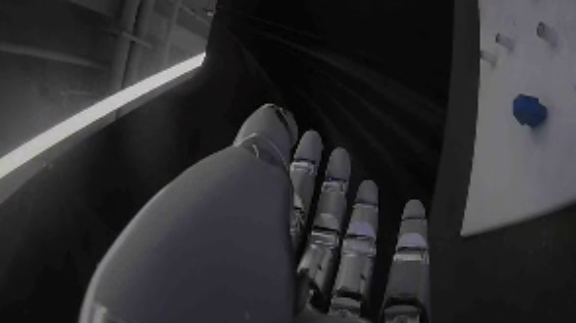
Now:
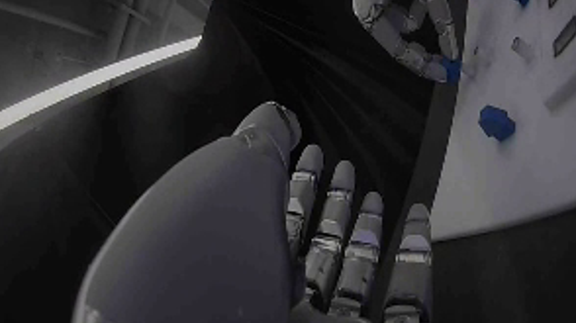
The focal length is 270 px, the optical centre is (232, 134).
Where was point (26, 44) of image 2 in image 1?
[30, 82]
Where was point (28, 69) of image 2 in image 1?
[34, 107]
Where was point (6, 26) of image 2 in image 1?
[10, 67]
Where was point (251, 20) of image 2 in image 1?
[254, 32]
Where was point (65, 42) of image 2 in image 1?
[69, 76]
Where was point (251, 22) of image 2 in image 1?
[254, 34]
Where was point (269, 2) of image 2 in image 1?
[270, 12]
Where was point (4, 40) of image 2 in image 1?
[9, 80]
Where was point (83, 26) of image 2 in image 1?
[85, 58]
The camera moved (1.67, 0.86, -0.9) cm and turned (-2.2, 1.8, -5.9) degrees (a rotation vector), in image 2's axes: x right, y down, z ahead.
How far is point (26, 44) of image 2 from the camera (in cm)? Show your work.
Match in image 1: (30, 82)
Lens distortion: too large to triangulate
Depth by eye: about 188.2 cm
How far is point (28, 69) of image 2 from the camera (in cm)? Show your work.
Match in image 1: (34, 107)
Lens distortion: too large to triangulate
Depth by eye: about 198.2 cm
